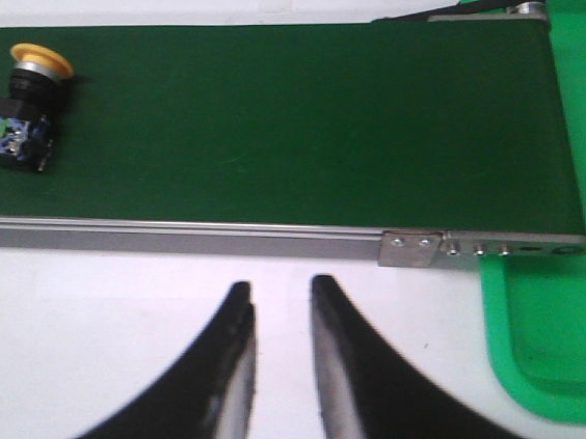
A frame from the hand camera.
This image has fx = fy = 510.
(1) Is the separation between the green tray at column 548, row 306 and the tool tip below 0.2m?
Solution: No
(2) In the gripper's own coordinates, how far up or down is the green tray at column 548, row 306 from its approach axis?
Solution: 0.124m down
